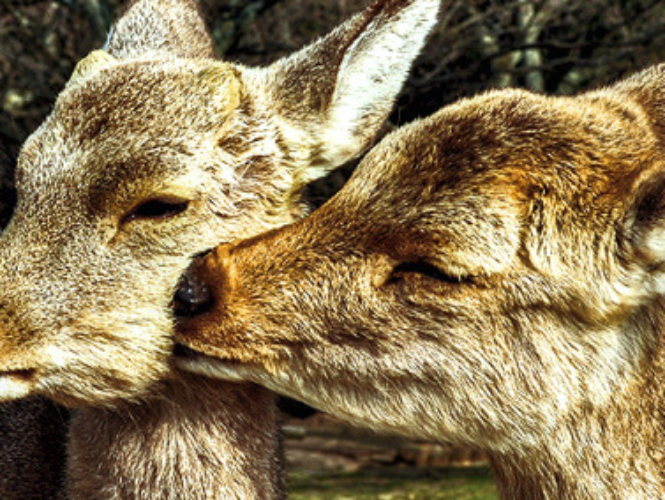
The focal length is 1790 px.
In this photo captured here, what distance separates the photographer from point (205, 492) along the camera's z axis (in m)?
4.37

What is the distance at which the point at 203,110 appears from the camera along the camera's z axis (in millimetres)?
4290

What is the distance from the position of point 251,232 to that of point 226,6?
869cm

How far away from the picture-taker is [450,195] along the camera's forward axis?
156 inches

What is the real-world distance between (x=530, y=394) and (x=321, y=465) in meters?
13.1

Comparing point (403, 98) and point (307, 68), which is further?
point (403, 98)

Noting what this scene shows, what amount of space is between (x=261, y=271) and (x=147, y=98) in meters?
0.60

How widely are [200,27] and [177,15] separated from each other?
0.24 ft

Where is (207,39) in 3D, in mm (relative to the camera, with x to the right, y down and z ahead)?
(-353, -593, 5079)

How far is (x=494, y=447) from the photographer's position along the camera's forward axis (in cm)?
413

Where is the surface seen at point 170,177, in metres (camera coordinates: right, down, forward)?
(-0.38, -0.17, 4.19)

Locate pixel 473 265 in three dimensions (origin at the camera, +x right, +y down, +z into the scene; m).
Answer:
(0.31, 0.04, 3.96)

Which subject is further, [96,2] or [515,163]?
[96,2]

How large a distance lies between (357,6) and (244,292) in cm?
1101

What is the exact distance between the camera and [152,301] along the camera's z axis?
4.09m

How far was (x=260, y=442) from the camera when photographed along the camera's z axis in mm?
4469

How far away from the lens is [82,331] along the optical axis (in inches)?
157

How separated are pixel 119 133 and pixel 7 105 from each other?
1128 cm

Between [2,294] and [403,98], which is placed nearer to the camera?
[2,294]

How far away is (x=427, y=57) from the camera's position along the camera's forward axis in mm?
14276

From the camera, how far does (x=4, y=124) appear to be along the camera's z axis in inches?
596
